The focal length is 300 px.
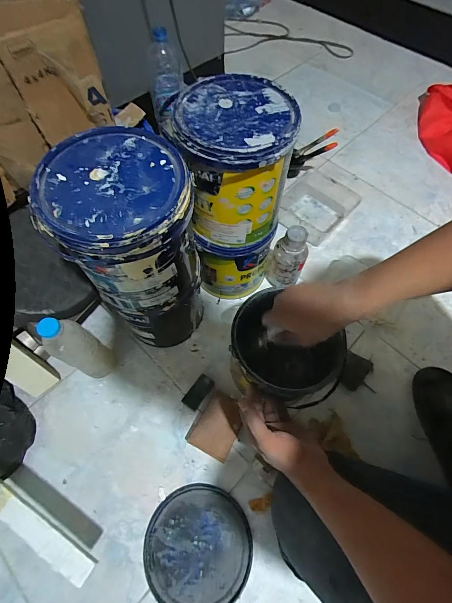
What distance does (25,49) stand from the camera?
43.3 cm

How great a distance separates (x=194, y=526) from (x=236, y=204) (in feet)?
1.818

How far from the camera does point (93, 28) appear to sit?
2.415 feet

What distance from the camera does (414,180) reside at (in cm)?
94.1

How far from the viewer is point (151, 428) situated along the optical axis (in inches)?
24.01

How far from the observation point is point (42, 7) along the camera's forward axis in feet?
1.423

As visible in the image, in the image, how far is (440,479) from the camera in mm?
571

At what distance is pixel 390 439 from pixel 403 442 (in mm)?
24

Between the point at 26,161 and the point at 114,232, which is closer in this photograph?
the point at 114,232

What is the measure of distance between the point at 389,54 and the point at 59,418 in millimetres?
1766

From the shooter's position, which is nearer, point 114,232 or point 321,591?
point 114,232

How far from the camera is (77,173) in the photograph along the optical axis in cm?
36.2

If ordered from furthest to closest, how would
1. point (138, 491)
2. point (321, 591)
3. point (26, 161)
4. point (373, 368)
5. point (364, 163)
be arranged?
point (364, 163) → point (373, 368) → point (138, 491) → point (26, 161) → point (321, 591)

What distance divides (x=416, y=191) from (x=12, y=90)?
100.8 centimetres

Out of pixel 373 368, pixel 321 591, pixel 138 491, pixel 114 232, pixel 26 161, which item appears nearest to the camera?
pixel 114 232

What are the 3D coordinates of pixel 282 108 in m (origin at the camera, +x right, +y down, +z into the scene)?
(0.080, -0.276, 0.435)

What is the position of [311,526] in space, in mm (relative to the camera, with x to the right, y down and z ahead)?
(112, 296, 399)

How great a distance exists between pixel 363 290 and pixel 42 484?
65.0 centimetres

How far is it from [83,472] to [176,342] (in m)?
0.302

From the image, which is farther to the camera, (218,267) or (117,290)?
(218,267)

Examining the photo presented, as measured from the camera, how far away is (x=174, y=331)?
684 mm

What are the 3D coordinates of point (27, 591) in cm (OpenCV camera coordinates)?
(-32.7, 47.8, 50.2)

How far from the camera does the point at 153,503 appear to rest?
21.76 inches
